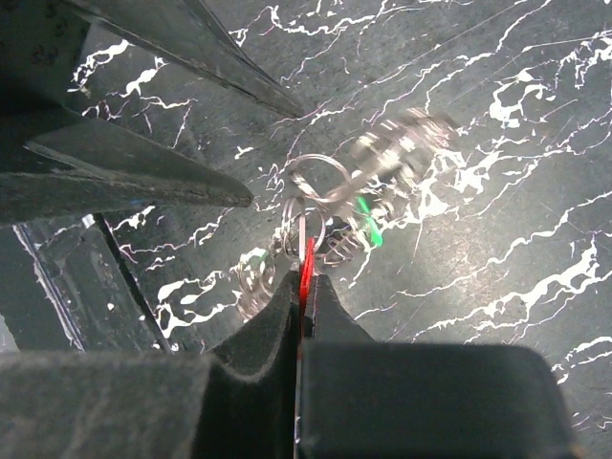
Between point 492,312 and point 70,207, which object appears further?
point 492,312

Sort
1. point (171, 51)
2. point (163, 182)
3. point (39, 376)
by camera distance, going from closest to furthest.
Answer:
point (39, 376) < point (171, 51) < point (163, 182)

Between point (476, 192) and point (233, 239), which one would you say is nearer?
point (476, 192)

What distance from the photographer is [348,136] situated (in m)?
0.313

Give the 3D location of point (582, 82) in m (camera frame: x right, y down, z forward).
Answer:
(0.196, -0.104, 0.281)

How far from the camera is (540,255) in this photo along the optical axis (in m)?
0.291

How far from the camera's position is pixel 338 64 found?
0.312m

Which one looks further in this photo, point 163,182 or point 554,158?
point 554,158

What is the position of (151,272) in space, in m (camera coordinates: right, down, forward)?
(-0.126, 0.035, 0.347)

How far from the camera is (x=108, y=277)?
0.357m

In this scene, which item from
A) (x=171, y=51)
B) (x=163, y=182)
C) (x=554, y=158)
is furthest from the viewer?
(x=554, y=158)

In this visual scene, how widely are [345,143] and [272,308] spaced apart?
8.80 inches

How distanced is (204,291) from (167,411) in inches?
12.50

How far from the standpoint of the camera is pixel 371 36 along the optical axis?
1.004 feet

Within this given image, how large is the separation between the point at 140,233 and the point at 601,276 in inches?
13.99

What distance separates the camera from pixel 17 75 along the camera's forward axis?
0.125 m

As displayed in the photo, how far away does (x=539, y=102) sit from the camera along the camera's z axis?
28.7 cm

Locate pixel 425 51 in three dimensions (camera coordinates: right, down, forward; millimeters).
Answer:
(87, -131, 300)

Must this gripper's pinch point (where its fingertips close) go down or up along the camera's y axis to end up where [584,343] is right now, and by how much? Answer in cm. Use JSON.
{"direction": "down", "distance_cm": 6.4}

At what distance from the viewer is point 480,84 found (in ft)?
0.963

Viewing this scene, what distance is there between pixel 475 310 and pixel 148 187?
254 millimetres

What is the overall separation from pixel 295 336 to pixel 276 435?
1.42 inches

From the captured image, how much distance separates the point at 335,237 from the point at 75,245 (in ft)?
0.730

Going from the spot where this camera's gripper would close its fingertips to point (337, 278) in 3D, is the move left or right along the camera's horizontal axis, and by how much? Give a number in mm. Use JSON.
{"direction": "right", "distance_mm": 24}

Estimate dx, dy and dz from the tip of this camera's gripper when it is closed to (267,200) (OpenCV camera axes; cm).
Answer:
(-3.0, -4.2, 17.7)

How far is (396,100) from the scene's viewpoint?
0.305m

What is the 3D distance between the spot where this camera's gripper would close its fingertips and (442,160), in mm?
195
